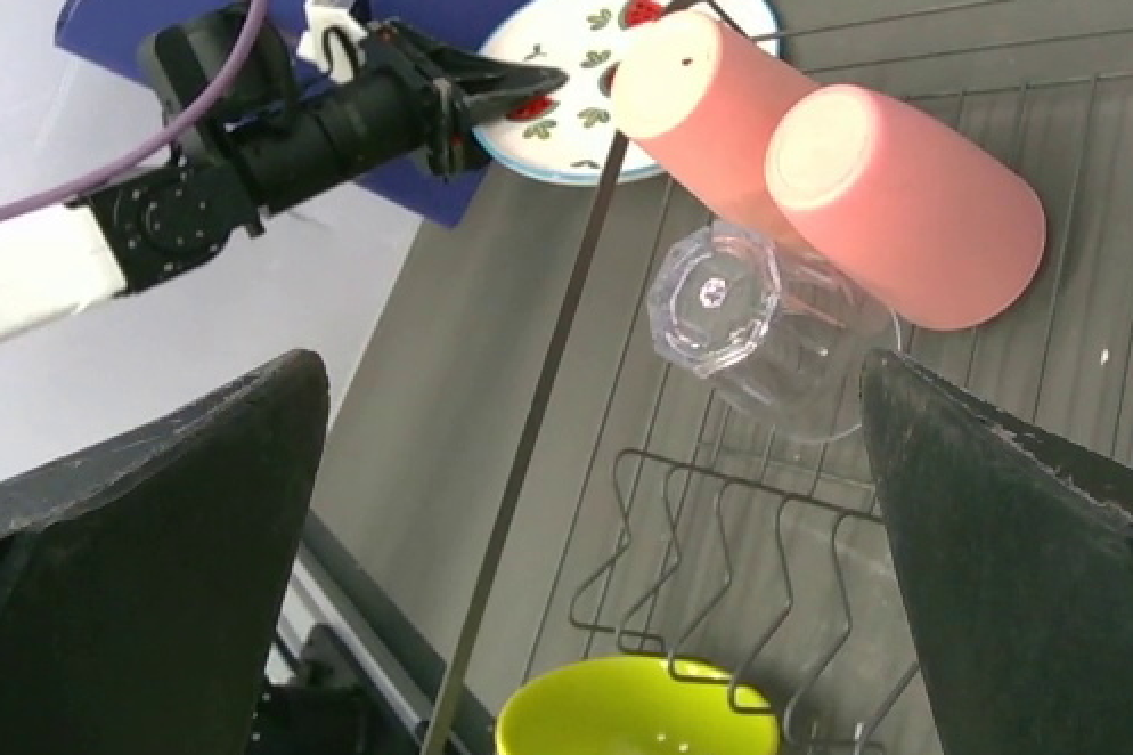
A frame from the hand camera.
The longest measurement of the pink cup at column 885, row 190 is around 123 mm.
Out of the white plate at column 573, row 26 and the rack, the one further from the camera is the white plate.
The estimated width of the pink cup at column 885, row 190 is 67 mm.
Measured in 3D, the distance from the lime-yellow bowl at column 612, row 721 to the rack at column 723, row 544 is 98 mm.
